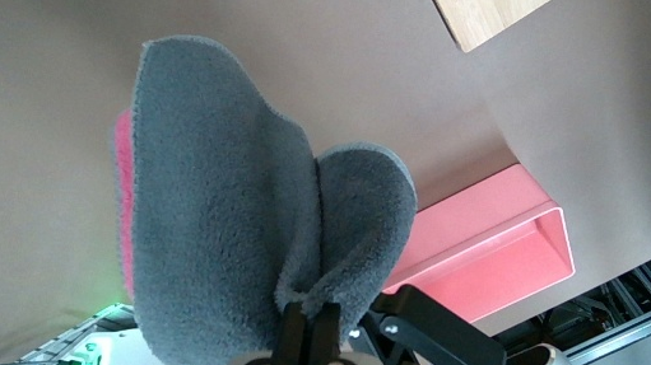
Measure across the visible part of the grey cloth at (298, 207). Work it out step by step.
Physical span ≈ 9.7 cm
Edge pixels: (134, 207), (415, 207)
Apparent span = 415 - 134 = 281 px
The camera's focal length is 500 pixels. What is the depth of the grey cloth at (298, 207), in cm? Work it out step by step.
Depth = focal length × physical span / apparent span = 500 × 9.7 / 281 = 17.3 cm
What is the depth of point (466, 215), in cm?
77.1
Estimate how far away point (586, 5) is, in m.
0.596
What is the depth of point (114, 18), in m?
0.456
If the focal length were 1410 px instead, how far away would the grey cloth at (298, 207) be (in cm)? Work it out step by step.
Depth = focal length × physical span / apparent span = 1410 × 9.7 / 281 = 48.7 cm
